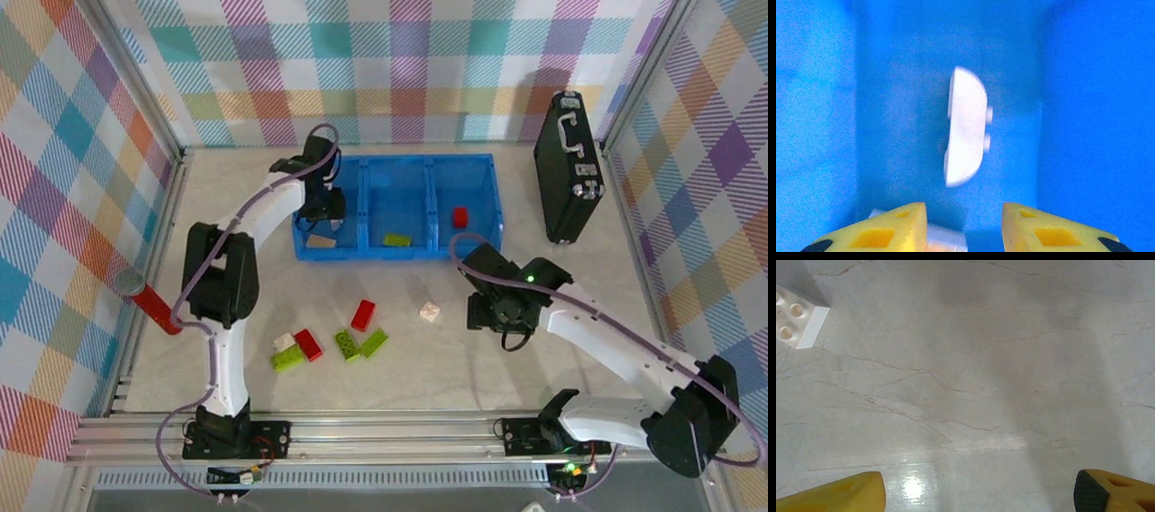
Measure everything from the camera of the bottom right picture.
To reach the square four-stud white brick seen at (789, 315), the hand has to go left.
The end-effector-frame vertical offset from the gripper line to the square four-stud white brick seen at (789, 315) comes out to 3 cm up.
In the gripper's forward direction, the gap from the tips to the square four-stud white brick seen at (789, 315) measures 11 cm.
